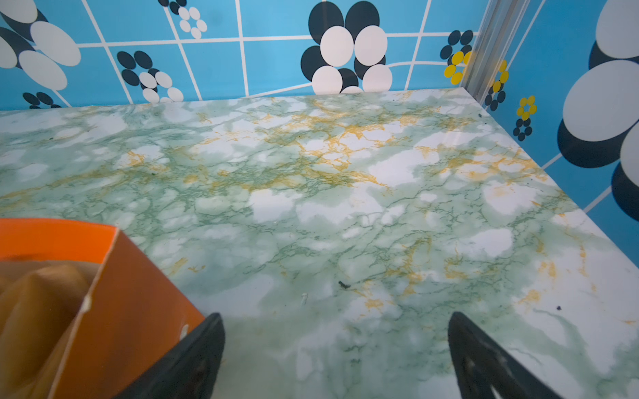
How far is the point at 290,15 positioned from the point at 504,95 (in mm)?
363

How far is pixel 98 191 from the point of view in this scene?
263 millimetres

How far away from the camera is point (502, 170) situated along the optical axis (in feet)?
0.807

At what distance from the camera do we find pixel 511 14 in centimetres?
31.1

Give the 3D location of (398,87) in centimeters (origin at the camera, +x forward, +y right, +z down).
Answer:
(41.5, 15.0, -19.7)

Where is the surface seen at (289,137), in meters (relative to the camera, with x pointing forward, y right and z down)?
(0.308, -0.038, -0.078)

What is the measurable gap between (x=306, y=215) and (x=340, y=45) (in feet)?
0.969

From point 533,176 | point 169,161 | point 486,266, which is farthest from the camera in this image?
point 169,161

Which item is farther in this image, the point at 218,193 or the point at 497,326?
the point at 218,193

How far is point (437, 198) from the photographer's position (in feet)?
0.745

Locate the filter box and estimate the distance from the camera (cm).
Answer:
(123, 314), 8.6 cm

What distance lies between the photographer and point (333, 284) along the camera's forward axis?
0.180m

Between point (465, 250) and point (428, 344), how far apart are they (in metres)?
0.082

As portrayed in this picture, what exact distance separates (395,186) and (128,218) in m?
0.269

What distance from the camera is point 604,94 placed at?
0.734ft

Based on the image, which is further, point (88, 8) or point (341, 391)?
point (88, 8)

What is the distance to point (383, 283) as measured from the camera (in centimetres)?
17.8

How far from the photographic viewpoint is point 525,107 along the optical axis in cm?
31.9
